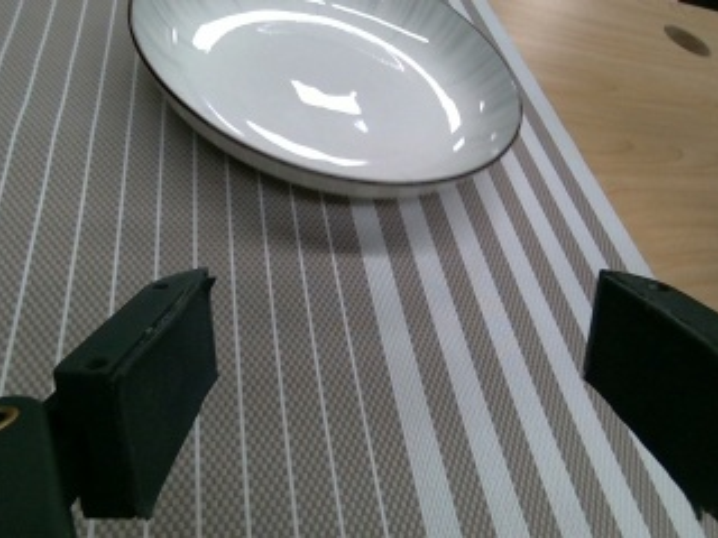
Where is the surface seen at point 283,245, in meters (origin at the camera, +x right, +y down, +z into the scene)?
(-0.029, -0.009, 0.186)

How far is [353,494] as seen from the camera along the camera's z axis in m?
0.143

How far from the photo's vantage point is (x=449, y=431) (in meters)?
0.162

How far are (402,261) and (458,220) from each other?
0.134 feet

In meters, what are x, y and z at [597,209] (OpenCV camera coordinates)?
(0.127, -0.032, 0.258)

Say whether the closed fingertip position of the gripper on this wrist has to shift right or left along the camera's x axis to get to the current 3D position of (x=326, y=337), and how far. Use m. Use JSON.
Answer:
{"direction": "left", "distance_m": 0.021}

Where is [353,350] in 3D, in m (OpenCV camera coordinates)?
(-0.002, 0.028, 0.169)

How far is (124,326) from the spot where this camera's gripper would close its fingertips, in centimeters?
6.1

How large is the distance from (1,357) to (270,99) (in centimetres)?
15.3

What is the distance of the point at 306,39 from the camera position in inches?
10.50

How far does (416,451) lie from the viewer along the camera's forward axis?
0.155 metres

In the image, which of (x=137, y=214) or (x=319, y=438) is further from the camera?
(x=137, y=214)

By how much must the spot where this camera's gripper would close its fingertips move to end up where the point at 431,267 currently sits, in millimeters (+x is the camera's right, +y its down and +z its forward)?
(20, -8, 87)

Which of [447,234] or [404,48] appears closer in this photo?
[447,234]

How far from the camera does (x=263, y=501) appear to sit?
5.32 inches

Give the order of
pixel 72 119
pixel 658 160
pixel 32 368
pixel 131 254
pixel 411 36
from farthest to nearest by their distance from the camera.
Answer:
pixel 658 160, pixel 411 36, pixel 72 119, pixel 131 254, pixel 32 368

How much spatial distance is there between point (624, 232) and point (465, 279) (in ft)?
0.361

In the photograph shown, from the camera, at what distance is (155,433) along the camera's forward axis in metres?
0.070

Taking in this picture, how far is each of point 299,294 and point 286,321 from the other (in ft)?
0.041

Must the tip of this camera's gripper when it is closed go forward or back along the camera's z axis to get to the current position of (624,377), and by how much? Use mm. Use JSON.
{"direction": "back", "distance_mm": 31}

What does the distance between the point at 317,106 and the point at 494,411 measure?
6.36 inches

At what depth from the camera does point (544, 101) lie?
12.08 inches

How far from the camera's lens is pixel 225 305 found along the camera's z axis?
16.5 centimetres

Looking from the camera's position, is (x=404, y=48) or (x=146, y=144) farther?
(x=404, y=48)

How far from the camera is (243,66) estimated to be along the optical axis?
237 millimetres

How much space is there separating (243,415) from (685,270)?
232 mm

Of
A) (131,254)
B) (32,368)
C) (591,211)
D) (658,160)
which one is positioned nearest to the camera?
(32,368)
